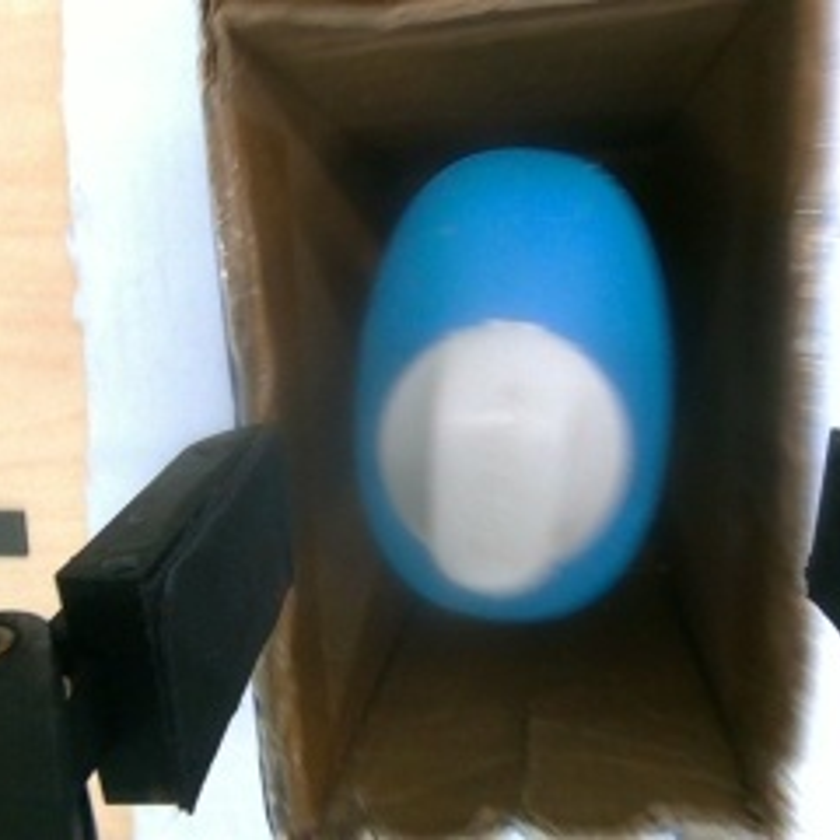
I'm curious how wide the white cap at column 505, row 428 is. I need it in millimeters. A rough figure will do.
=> 37 mm
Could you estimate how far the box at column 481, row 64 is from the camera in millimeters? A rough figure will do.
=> 154 mm
